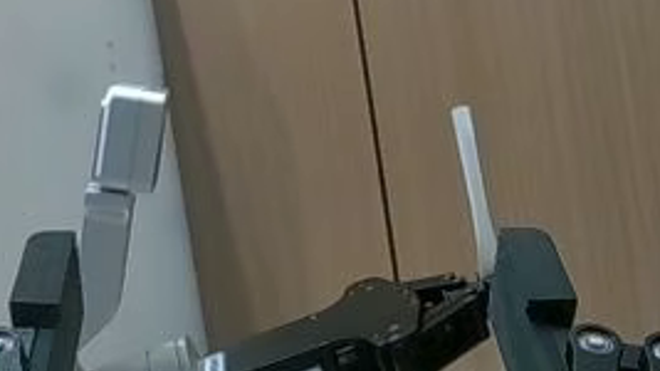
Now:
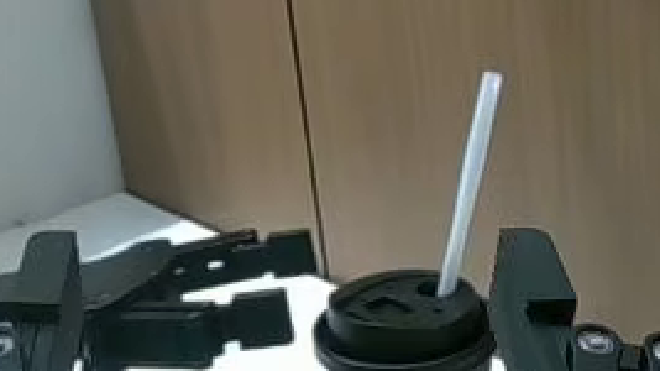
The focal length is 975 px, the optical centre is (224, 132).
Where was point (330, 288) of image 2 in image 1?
out of view
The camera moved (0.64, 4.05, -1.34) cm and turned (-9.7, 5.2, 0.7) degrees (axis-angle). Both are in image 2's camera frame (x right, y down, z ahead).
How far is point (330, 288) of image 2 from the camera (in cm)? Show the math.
Same point in image 1: out of view, so can't triangulate
Depth by eye ≈ 73.4 cm
